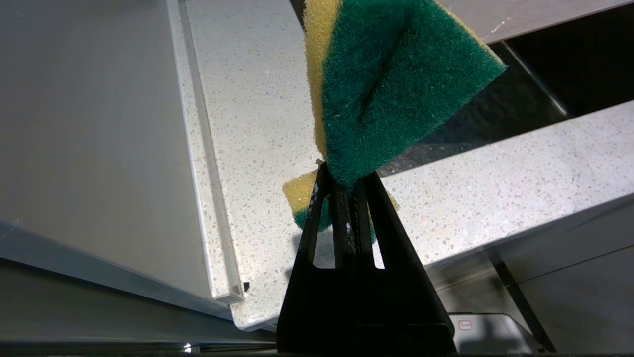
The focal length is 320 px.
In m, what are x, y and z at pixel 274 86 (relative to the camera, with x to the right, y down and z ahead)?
(-0.056, -0.128, 0.421)

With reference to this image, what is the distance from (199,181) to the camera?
31.5cm

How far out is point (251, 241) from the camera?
326mm

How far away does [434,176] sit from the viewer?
351mm

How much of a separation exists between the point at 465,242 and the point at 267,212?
0.664ft

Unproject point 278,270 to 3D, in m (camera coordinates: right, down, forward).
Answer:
(-0.038, 0.085, 0.312)

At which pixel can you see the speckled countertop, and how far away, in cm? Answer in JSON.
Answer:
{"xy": [257, 124], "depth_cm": 39.2}

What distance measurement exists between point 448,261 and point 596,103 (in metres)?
0.28

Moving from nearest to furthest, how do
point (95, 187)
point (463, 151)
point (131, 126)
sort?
point (95, 187), point (131, 126), point (463, 151)

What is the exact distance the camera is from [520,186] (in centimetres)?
34.0

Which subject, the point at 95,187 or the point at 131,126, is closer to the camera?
the point at 95,187

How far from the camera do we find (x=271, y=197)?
0.35m

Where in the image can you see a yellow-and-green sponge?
(391,84)

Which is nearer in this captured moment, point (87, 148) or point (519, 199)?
point (87, 148)

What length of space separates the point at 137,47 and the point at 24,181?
20.6 centimetres

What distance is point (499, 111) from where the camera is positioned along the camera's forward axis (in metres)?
0.40

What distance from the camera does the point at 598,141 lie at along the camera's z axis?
36.0 centimetres

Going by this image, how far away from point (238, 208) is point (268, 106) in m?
0.14

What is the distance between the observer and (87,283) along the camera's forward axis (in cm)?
17.2
